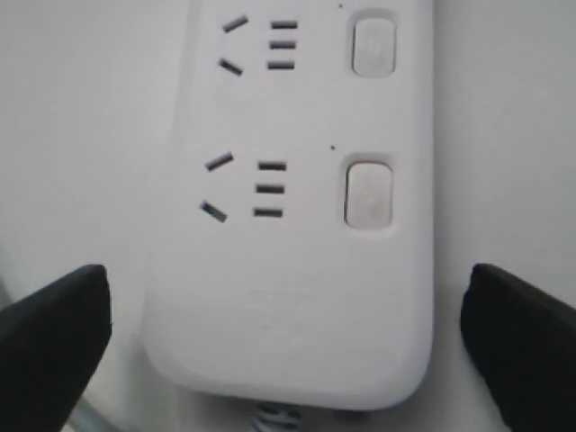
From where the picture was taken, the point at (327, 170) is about 0.107 m away.
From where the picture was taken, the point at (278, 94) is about 0.114 m away.
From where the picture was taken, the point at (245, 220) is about 0.106 m away.
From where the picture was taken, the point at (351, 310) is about 0.099 m away.
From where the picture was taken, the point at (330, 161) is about 0.108 m away.
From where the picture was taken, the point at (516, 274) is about 0.133 m away.
